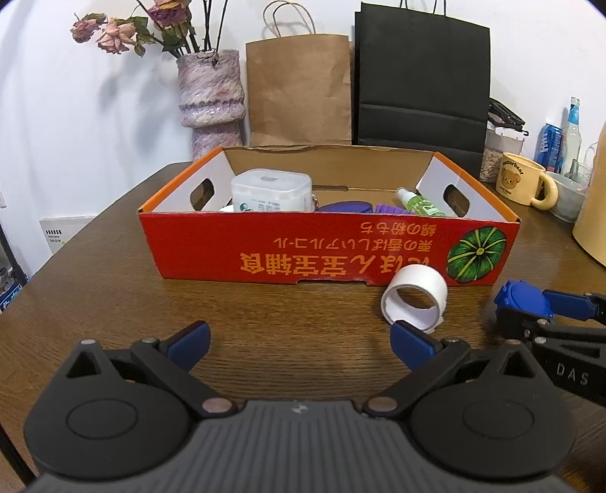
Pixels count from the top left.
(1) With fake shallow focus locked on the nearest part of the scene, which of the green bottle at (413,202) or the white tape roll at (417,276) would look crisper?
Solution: The white tape roll.
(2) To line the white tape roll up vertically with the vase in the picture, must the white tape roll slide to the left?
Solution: Yes.
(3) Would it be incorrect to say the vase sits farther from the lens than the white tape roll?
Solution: No.
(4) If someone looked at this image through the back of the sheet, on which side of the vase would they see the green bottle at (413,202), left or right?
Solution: Left.
